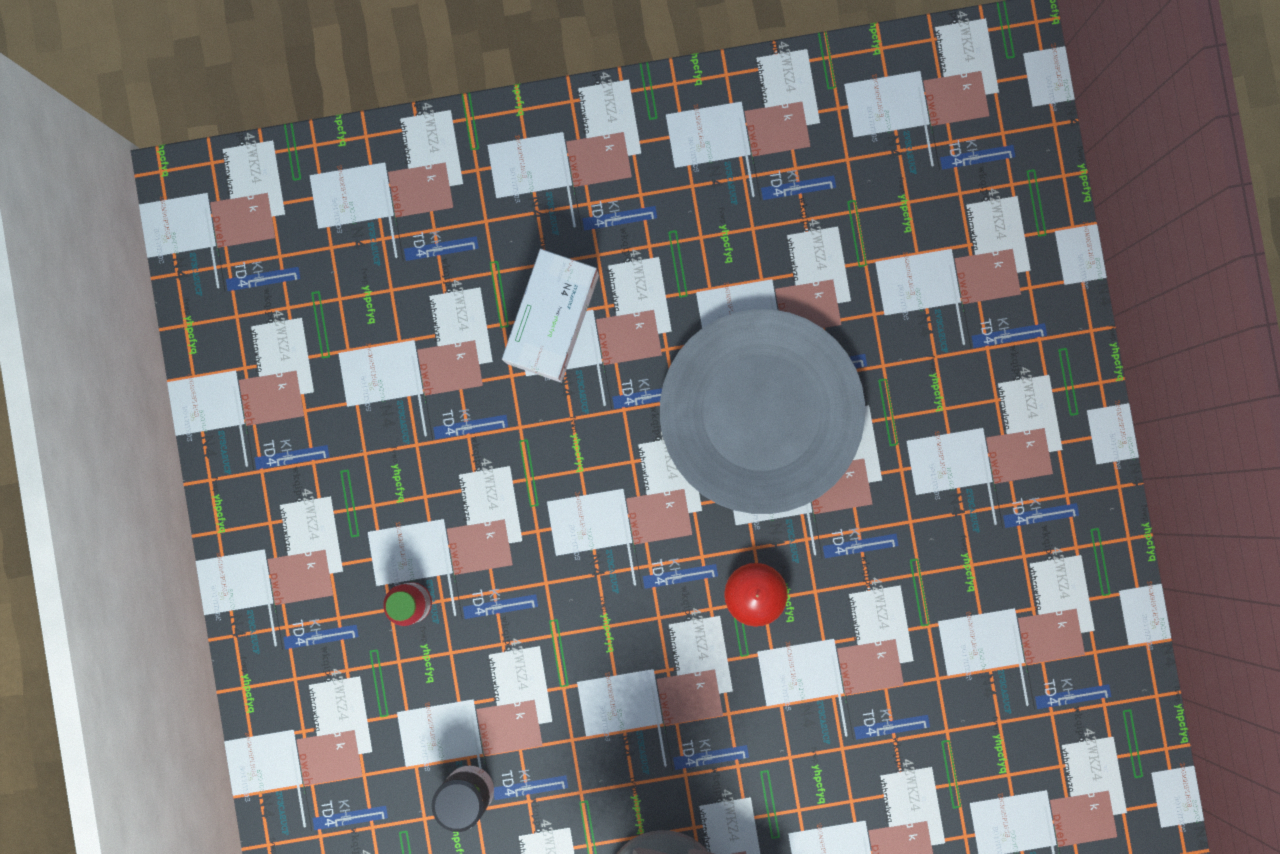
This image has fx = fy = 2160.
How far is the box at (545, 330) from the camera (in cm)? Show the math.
Real size: about 12.5 cm
Edges: (531, 371), (570, 259)
Apparent size = sqrt((570 - 531)^2 + (371 - 259)^2) = 119 px
Depth = focal length * real size / apparent size = 2160 * 12.5 / 119 = 226.9 cm
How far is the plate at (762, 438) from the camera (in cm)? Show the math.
Real size: about 21.9 cm
Edges: (762, 309), (762, 513)
Apparent size = 513 - 309 = 204 px
Depth = focal length * real size / apparent size = 2160 * 21.9 / 204 = 231.9 cm
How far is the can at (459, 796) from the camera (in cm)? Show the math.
Real size: about 5.0 cm
Edges: (442, 785), (483, 812)
Apparent size = sqrt((483 - 442)^2 + (812 - 785)^2) = 49 px
Depth = focal length * real size / apparent size = 2160 * 5.0 / 49 = 220.4 cm
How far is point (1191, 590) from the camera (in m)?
2.19
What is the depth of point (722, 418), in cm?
234.1
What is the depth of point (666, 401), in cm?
232.5
